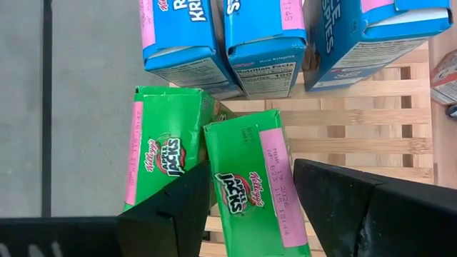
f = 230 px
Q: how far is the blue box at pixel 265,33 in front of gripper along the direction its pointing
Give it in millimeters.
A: 24 millimeters.
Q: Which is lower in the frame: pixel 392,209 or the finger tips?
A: Pixel 392,209.
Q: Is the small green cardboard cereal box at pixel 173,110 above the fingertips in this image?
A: Yes.
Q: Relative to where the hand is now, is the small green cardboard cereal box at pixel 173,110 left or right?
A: Left.
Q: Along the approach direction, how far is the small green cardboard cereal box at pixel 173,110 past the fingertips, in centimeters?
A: 1.8 centimeters.
